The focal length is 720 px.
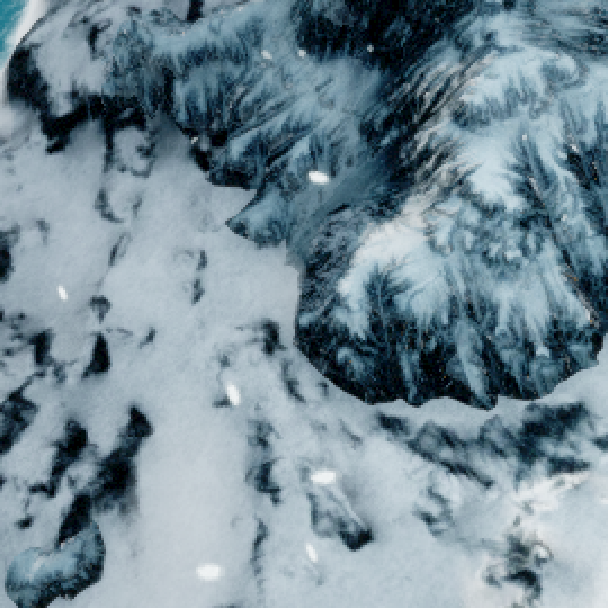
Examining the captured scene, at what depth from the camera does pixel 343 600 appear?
3.18m

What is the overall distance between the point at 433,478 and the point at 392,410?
37 centimetres

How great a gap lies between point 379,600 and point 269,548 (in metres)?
0.51

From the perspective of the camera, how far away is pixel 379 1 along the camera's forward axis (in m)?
3.60

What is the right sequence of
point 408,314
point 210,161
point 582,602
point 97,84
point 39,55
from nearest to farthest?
point 582,602 → point 408,314 → point 210,161 → point 97,84 → point 39,55

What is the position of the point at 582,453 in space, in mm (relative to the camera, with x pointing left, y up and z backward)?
(-1028, -547, -3056)

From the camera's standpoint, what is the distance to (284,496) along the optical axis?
339 centimetres

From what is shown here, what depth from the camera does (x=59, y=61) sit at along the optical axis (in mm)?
4905

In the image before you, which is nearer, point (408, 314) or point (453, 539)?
point (453, 539)

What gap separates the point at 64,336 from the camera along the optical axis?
157 inches

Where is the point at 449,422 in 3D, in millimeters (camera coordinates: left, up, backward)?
(-594, -488, -3345)

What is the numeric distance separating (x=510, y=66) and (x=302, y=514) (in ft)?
7.00

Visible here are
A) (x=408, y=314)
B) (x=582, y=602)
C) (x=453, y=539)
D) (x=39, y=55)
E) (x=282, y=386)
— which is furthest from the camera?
(x=39, y=55)

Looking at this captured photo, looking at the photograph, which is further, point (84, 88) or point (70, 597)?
point (84, 88)

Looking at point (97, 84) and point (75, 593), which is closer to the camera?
point (75, 593)

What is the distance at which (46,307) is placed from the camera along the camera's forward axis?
418 cm

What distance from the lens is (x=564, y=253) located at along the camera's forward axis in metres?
3.22

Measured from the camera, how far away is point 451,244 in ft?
10.7

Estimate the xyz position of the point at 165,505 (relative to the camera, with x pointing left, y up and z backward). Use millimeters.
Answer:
(707, -974, -3619)

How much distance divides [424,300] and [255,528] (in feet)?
4.19

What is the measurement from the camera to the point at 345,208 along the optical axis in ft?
12.4

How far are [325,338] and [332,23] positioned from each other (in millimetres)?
1686

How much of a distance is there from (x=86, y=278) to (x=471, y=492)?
242 centimetres
